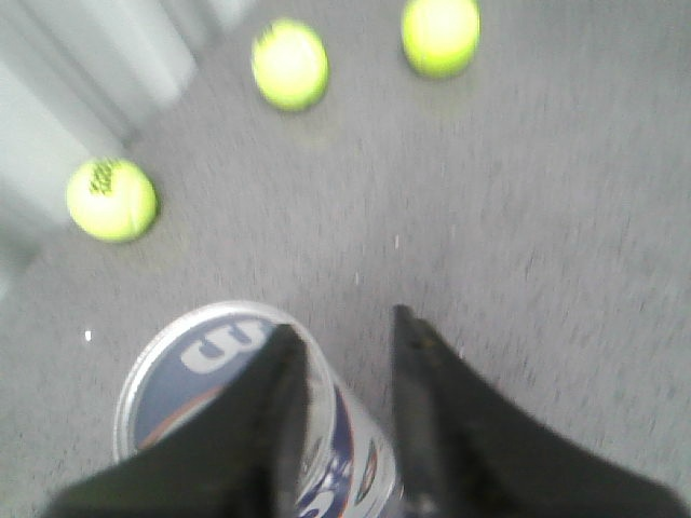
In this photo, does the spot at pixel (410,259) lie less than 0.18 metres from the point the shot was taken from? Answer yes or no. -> no
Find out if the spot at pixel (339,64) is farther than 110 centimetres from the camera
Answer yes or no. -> no
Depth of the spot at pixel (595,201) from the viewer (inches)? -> 16 inches
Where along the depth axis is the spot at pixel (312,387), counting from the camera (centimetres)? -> 17 centimetres
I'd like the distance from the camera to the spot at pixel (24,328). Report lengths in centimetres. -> 45 centimetres
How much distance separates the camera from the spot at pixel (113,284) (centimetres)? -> 46 centimetres
